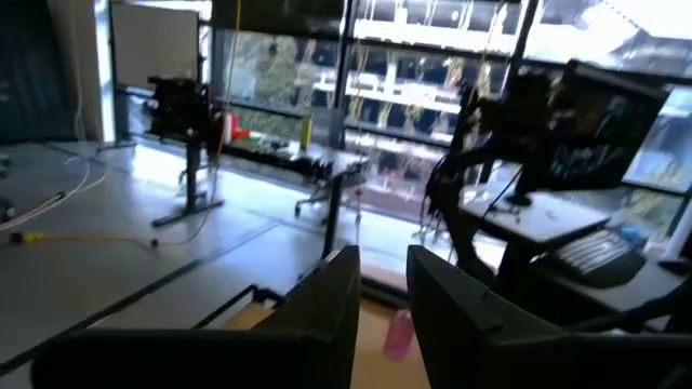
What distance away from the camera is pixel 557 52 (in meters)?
2.980

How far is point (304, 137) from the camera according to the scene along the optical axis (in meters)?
2.888

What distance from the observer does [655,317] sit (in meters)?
0.666

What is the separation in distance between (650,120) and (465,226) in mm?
888

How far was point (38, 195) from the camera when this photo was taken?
290.9cm

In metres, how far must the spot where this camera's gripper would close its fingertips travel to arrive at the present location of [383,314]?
0.749

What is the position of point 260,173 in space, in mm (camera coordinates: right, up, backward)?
(-1051, 291, -4141)

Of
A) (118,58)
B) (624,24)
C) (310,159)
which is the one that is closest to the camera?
(310,159)

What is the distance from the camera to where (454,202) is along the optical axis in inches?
33.99

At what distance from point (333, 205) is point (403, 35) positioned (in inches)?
73.63

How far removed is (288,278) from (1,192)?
254.6 centimetres

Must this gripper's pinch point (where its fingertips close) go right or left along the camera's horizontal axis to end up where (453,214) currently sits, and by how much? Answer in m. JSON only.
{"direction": "right", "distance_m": 0.243}

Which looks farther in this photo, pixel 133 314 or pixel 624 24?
pixel 624 24

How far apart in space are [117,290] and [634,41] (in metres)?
4.164

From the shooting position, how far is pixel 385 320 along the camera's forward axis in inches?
31.33

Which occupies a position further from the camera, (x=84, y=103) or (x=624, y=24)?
(x=84, y=103)

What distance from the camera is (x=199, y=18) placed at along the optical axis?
321.4cm

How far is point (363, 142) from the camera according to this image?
3650 millimetres

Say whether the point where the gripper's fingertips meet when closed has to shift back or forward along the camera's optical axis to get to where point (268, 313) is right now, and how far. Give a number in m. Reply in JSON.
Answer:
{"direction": "forward", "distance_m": 0.426}

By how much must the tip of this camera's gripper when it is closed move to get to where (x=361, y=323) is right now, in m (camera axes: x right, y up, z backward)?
(0.018, -0.258, -0.662)

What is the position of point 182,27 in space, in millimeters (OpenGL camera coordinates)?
(-1563, 1600, -3251)

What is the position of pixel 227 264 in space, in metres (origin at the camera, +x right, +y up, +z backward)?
(-0.848, -0.463, -2.443)

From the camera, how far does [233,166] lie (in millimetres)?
4180

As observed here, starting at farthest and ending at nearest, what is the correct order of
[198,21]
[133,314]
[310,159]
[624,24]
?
[198,21]
[624,24]
[310,159]
[133,314]

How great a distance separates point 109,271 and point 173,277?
14.83 inches

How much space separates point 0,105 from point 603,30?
581.9 cm

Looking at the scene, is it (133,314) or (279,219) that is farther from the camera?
(279,219)
